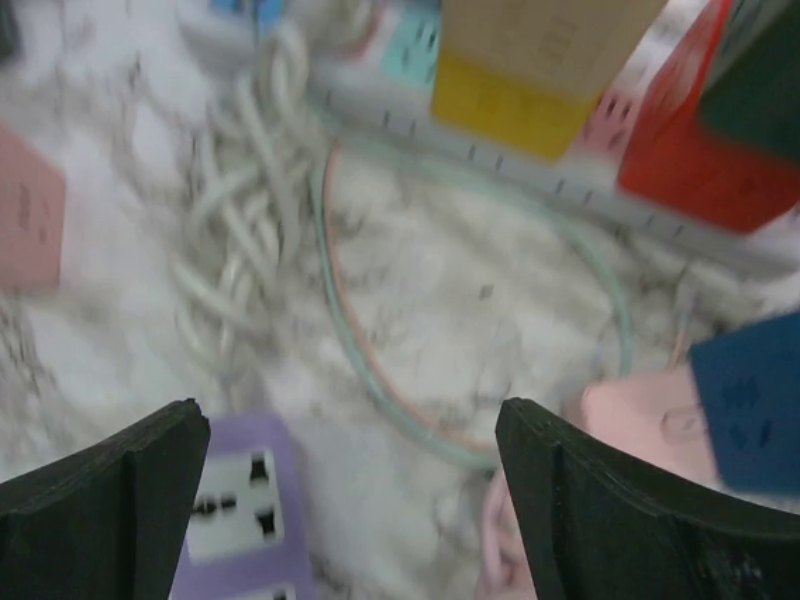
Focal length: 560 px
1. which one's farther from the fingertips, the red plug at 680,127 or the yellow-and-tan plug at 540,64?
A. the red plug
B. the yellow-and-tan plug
A.
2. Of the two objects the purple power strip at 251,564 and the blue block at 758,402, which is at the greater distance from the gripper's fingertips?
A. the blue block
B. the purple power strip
A.
